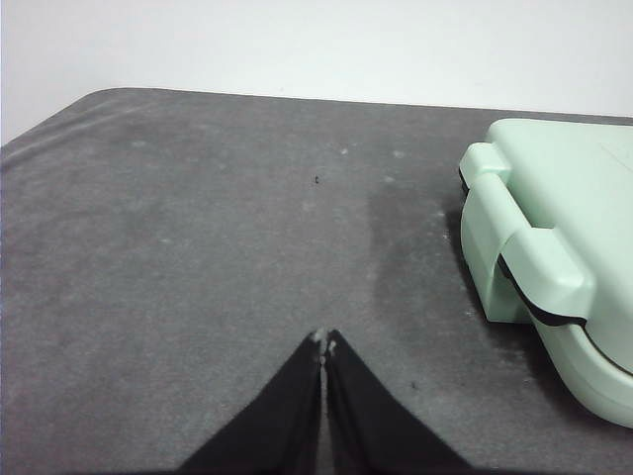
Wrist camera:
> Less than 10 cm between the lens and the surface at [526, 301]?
Nope
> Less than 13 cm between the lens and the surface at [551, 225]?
Nope
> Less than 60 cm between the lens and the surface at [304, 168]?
Yep
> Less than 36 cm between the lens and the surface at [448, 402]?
Yep
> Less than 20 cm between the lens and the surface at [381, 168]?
Nope
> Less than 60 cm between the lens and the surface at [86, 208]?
Yep
